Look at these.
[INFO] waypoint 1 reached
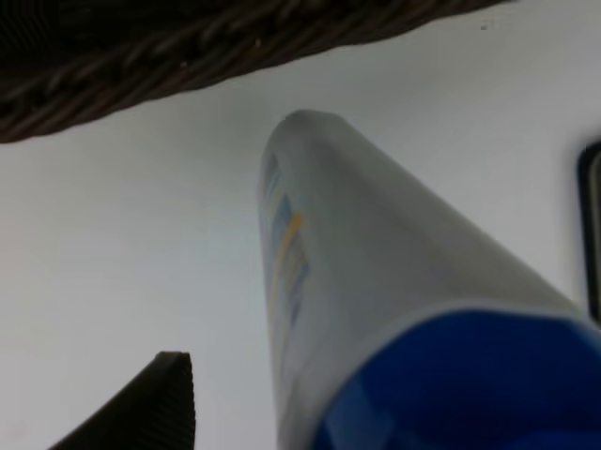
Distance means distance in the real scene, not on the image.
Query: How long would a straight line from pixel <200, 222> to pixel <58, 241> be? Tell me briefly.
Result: Straight line: 6.7 cm.
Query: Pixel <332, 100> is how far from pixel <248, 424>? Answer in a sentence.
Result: I get 16.6 cm.
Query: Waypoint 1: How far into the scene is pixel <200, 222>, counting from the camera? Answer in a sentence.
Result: I'd estimate 26.6 cm.
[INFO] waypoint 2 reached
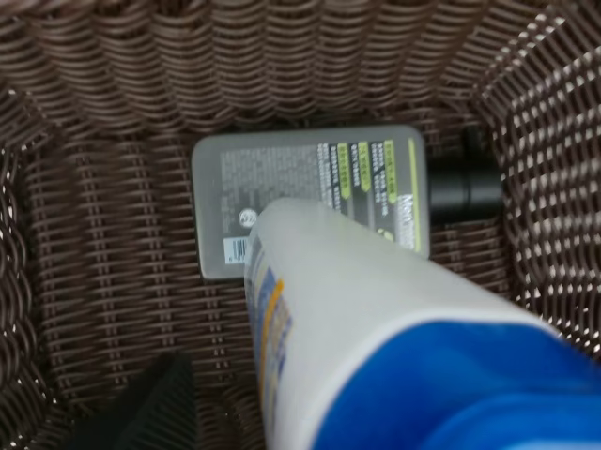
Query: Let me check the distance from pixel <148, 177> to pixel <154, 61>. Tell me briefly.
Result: Straight line: 6.3 cm.
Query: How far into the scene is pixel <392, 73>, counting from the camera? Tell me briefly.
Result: Approximately 27.2 cm.
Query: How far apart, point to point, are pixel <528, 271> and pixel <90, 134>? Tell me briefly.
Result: About 22.6 cm, straight-line.
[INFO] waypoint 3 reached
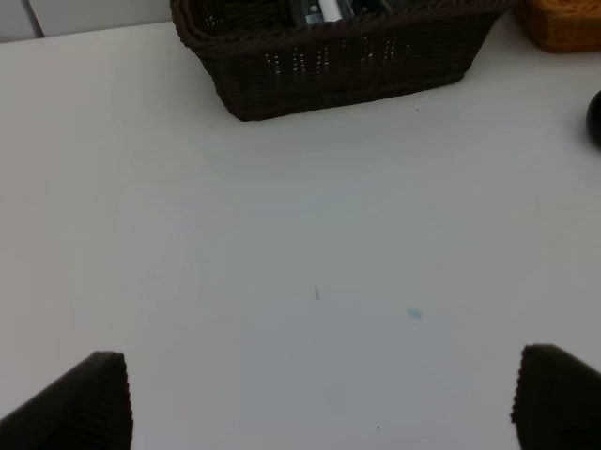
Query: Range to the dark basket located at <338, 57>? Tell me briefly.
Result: Somewhere near 49.0 cm.
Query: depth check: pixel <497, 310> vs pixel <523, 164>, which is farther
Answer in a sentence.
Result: Pixel <523, 164> lies farther out.
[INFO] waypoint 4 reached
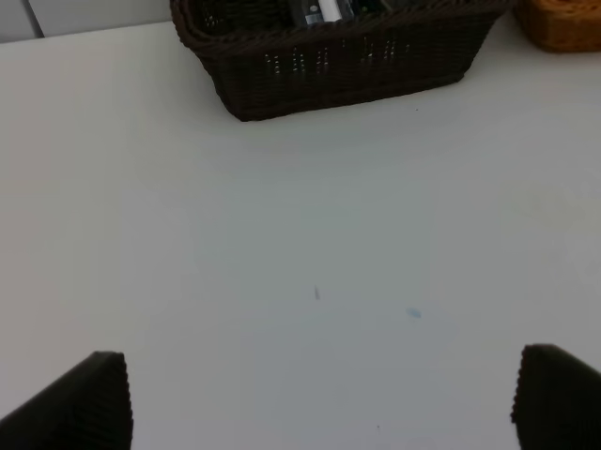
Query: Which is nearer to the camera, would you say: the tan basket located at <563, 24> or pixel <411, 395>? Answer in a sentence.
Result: Pixel <411, 395> sits closer.
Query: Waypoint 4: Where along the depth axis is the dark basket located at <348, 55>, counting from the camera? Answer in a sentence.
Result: It's 49.2 cm away.
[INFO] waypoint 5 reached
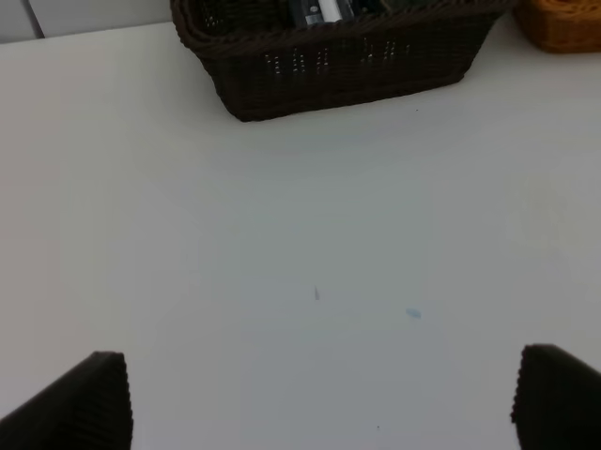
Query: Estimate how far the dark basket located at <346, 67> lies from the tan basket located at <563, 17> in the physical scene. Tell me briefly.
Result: Straight line: 21.5 cm.
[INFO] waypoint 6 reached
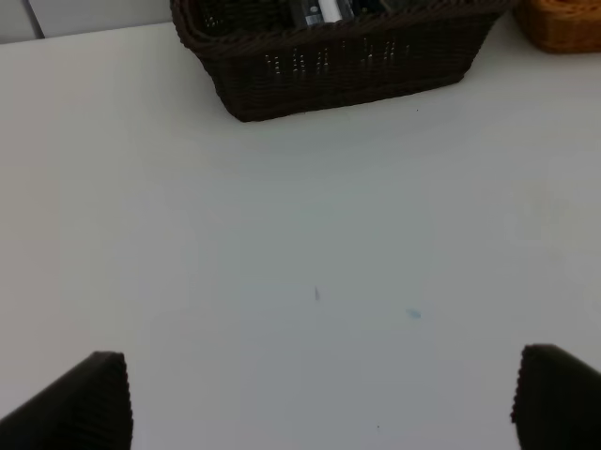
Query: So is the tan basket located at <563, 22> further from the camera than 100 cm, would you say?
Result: No
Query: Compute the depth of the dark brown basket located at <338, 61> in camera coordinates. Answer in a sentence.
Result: Its depth is about 49.5 cm.
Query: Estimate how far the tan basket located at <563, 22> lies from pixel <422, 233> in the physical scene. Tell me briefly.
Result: Estimated: 26.4 cm.
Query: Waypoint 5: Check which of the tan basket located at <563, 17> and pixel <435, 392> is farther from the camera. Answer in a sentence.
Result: The tan basket located at <563, 17> is the farther one.
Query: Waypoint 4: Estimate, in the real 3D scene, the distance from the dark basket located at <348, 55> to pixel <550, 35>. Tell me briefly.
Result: Around 22.5 cm, point to point.
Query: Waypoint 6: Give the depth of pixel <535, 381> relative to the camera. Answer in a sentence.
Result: It's roughly 10.5 cm from the lens.
